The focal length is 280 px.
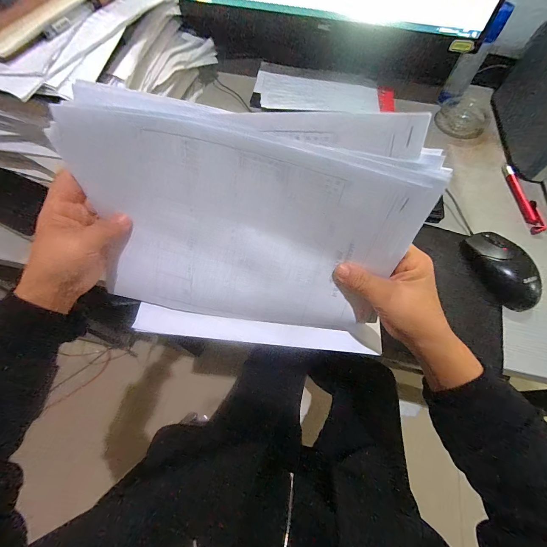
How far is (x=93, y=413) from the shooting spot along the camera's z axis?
96.0 cm

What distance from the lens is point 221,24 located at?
50.4 cm

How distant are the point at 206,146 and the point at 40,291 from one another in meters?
0.206

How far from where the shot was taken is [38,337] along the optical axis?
0.295 metres

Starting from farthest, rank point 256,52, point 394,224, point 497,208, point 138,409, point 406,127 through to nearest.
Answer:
point 138,409 > point 256,52 > point 497,208 > point 394,224 > point 406,127

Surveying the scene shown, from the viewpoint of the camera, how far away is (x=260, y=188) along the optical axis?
0.782 feet

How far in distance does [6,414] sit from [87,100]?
1.019 ft

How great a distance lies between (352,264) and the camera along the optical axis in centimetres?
26.0

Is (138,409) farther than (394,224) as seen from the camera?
Yes

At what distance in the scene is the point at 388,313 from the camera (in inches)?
9.63

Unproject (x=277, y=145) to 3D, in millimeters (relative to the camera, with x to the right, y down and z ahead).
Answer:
(3, -99, 213)

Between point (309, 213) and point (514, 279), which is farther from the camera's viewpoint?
point (514, 279)

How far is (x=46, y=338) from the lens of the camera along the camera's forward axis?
0.991 ft

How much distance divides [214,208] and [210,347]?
3.020 ft

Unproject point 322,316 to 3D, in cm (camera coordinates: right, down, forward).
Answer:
(5.3, 4.8, 30.3)

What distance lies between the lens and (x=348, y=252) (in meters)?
0.258

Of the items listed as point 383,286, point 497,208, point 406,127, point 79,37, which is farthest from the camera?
point 497,208

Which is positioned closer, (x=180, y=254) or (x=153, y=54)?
(x=180, y=254)

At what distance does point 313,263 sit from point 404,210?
0.314ft

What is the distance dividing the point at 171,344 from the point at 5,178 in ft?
2.519

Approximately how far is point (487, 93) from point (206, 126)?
1.985 ft

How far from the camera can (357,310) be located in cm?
29.1

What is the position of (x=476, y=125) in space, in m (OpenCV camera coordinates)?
(0.362, -0.264, 0.494)
